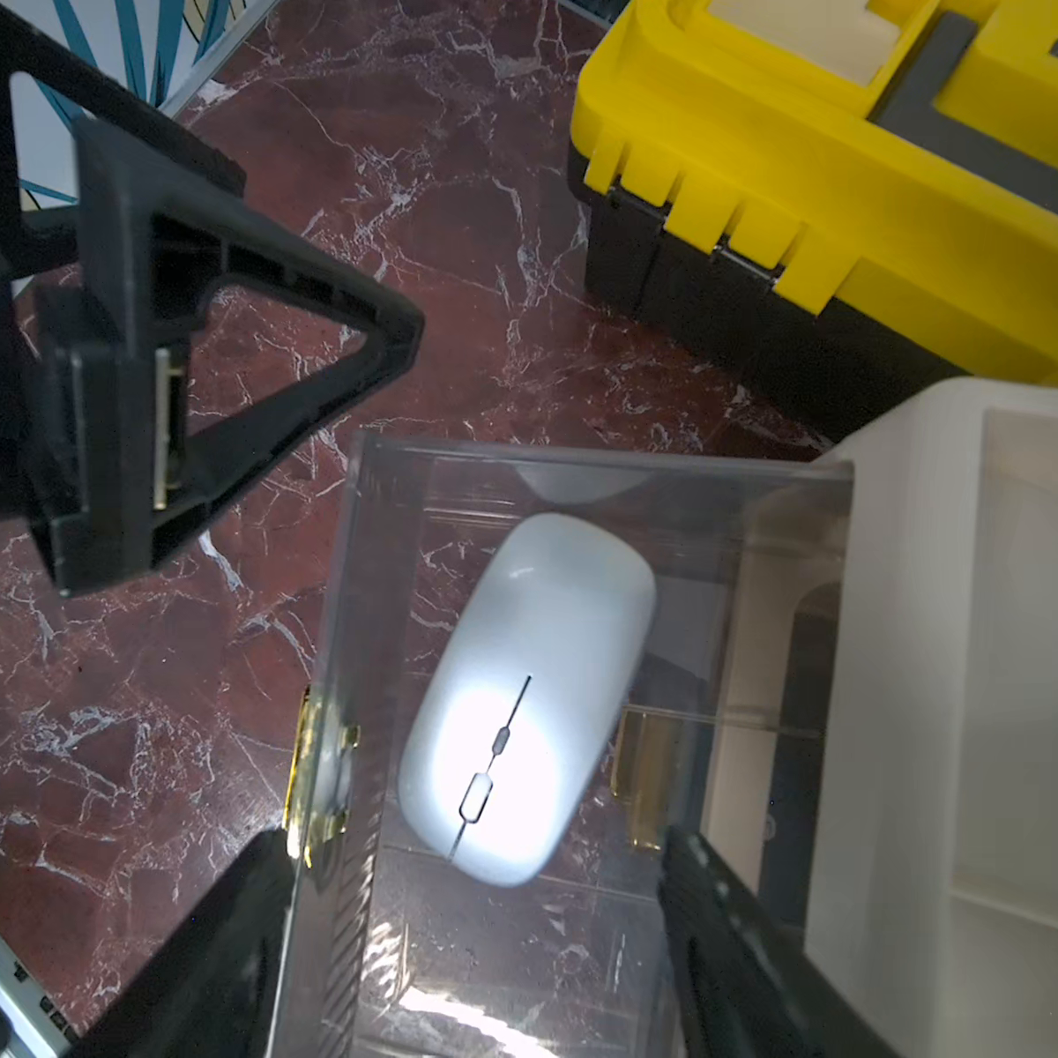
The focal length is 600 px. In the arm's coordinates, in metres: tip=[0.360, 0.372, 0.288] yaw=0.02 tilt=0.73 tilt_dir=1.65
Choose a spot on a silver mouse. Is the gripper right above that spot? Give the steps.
Silver mouse: at (532, 697)
Spot straight below the gripper: (490, 782)
Error right in the picture ≈ 0.012 m
Error up in the picture ≈ 0.023 m
Picture right, in the arm's axes = (cos(yaw), sin(yaw)) = (cos(0.02), sin(0.02)) = (1.000, 0.020)
Picture up, in the arm's axes = (-sin(yaw), cos(yaw)) = (-0.020, 1.000)
Move = error right × picture right + error up × picture up = 0.012 × (1.000, 0.020) + 0.023 × (-0.020, 1.000) = (0.012, 0.023) m
Target = tip + move = (0.360, 0.372) + (0.012, 0.023) = (0.372, 0.395) m
Length of the move = √(0.012² + 0.023²) = 0.026 m
Lined up (within 0.02 m)? 0.026 ≥ 0.02, so no
